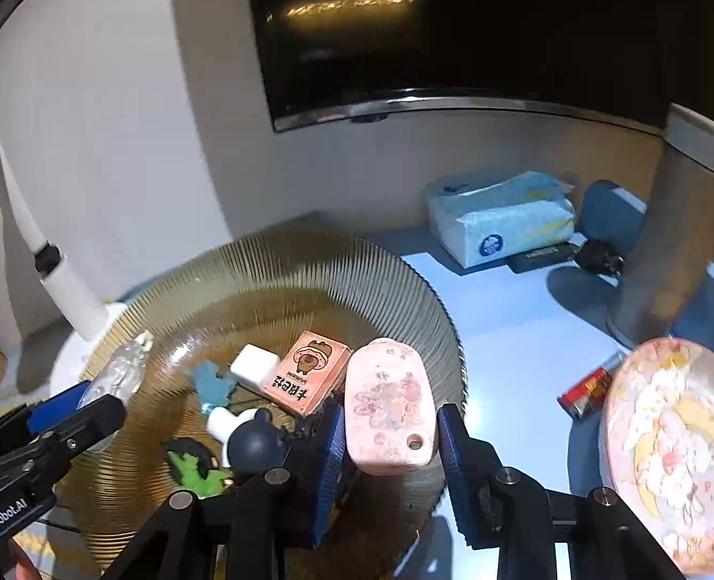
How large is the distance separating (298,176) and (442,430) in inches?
11.34

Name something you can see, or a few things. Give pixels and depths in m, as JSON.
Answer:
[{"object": "pink case", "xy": [388, 410], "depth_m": 0.119}, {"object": "green toy", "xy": [196, 471], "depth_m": 0.153}, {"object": "pink box", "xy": [307, 373], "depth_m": 0.212}]

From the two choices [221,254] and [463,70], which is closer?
[463,70]

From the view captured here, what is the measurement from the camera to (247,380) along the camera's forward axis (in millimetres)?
217

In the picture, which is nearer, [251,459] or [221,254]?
[251,459]

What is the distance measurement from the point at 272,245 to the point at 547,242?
0.26 metres

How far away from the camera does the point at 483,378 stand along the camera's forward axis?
21.8cm

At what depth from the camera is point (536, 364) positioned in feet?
0.71

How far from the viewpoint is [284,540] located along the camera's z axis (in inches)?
2.29

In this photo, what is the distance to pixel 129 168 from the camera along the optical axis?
0.892ft

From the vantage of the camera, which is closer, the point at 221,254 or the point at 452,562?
the point at 452,562

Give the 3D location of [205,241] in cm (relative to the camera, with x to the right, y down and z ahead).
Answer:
(-17.4, -5.9, 34.8)

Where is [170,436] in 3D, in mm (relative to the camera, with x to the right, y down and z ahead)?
(-150, 108, 209)

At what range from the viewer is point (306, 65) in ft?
0.56

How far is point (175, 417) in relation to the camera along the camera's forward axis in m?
0.22

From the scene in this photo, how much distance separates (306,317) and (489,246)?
0.17 meters

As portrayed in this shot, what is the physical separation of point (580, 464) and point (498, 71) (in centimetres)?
27.0

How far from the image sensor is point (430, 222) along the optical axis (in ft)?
1.17
